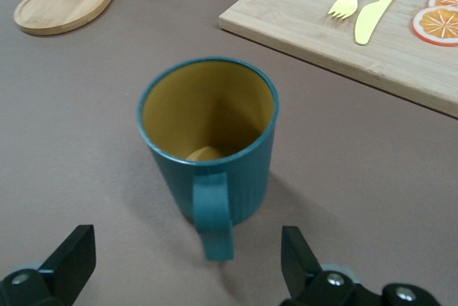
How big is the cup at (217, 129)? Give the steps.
Actual size ≈ 11.4 cm
Endpoints: (183, 62), (257, 207)
Apparent size = √((257 − 183)² + (207 − 62)²) = 163 px
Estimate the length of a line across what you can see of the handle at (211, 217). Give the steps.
Actual size ≈ 1.8 cm
Endpoints: (194, 219), (229, 215)
Apparent size = √((229 − 194)² + (219 − 215)²) = 35 px
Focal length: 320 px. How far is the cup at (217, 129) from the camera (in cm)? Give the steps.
Distance from the camera = focal length × actual size ÷ apparent size = 320 × 11.4 ÷ 163 = 22.4 cm
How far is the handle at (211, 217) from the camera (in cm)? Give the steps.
Distance from the camera = focal length × actual size ÷ apparent size = 320 × 1.8 ÷ 35 = 16.5 cm
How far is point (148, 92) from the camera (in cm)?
19.7
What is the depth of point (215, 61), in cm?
20.9
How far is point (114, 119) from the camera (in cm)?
31.6
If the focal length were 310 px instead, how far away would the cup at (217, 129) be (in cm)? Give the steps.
Distance from the camera = focal length × actual size ÷ apparent size = 310 × 11.4 ÷ 163 = 21.7 cm
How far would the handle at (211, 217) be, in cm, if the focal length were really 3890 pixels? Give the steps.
Distance from the camera = focal length × actual size ÷ apparent size = 3890 × 1.8 ÷ 35 = 200.1 cm
